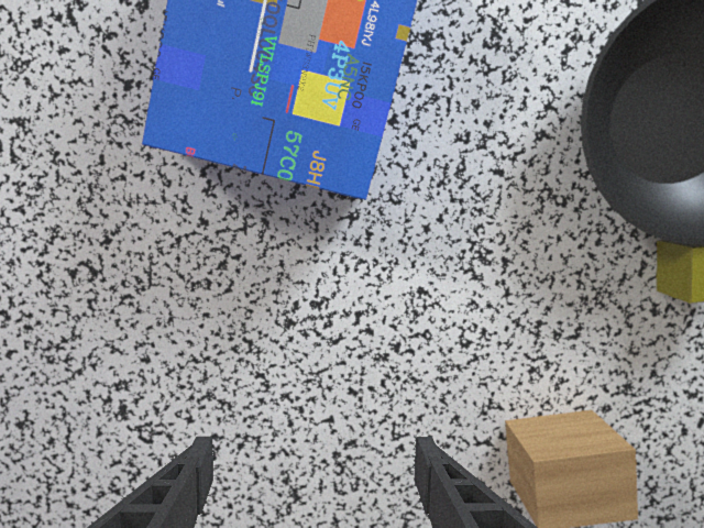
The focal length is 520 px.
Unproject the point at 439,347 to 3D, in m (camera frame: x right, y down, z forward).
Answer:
(0.056, 0.053, 0.333)

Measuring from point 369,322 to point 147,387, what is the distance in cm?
15.0

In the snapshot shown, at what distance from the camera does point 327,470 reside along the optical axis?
346 mm

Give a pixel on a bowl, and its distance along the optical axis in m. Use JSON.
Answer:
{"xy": [696, 118], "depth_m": 0.310}

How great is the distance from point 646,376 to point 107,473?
36.2 centimetres

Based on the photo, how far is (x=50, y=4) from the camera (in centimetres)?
29.0

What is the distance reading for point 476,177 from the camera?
316 mm

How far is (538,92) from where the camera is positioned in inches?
12.14

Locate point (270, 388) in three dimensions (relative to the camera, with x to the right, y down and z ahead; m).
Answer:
(-0.054, 0.081, 0.334)

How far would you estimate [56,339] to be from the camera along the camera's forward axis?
32.4cm

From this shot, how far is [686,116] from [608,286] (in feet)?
0.356

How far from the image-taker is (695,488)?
35.7 centimetres

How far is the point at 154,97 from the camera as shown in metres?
0.249

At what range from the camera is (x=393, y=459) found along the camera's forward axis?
34.6 centimetres

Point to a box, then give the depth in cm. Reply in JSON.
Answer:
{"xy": [279, 86], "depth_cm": 25.0}

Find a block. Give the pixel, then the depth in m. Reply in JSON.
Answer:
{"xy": [572, 470], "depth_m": 0.296}

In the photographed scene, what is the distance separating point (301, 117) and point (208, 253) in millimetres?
113
